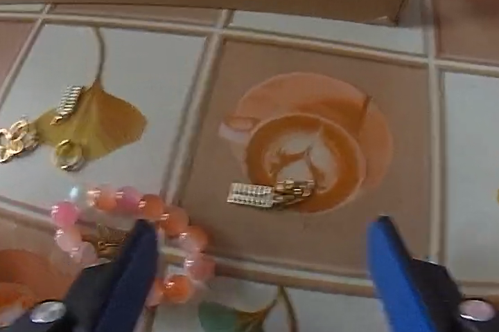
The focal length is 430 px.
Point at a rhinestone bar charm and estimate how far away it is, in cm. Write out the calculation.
Pixel: (266, 195)
Edges: (228, 196), (312, 193)
Apparent span = sqrt((312 - 228)^2 + (196 - 193)^2) = 84 px
Actual span: about 3.1 cm
Distance = focal length * actual span / apparent span = 430 * 3.1 / 84 = 15.9 cm
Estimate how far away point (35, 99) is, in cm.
17.4
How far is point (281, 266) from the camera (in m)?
0.14
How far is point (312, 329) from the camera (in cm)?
13.0
